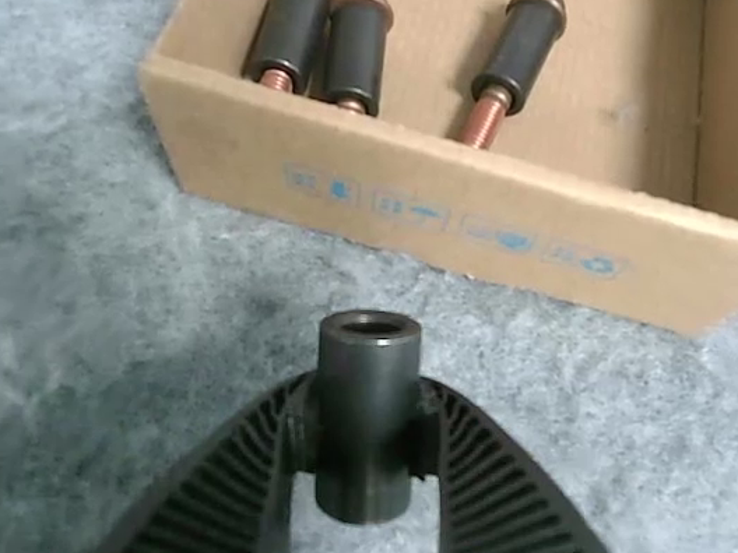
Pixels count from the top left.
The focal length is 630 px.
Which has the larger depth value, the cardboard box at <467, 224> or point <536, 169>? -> Between point <536, 169> and the cardboard box at <467, 224>, the one that lies farther from the camera is the cardboard box at <467, 224>.
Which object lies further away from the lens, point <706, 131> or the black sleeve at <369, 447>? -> Depth comparison of point <706, 131> and the black sleeve at <369, 447>: the farther is point <706, 131>.
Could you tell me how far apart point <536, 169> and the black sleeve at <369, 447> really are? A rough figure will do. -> A straight line from point <536, 169> to the black sleeve at <369, 447> would be 3 inches long.
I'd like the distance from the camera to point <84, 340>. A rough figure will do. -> The photo places point <84, 340> at a depth of 6 inches.
